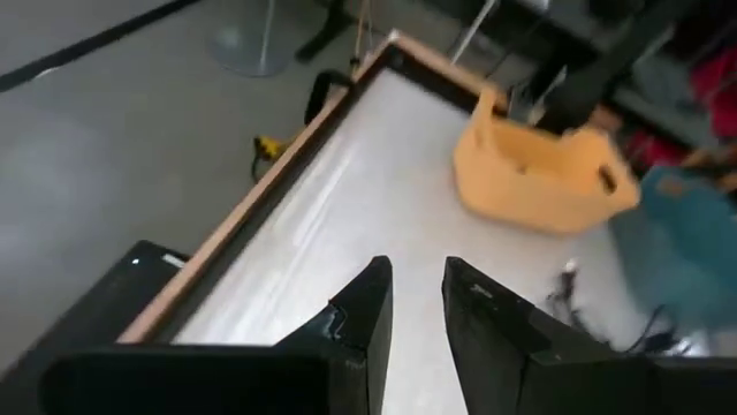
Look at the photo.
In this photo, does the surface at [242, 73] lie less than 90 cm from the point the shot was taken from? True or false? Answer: False
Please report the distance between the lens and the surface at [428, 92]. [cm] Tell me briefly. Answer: About 73.7 cm.
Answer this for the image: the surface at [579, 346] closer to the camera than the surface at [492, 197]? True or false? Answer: True
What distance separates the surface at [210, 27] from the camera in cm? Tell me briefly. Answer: Maybe 195.6 cm.
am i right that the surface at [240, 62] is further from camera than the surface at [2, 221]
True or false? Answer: True
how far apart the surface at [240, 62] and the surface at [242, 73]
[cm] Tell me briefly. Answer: 8.5 cm or so.
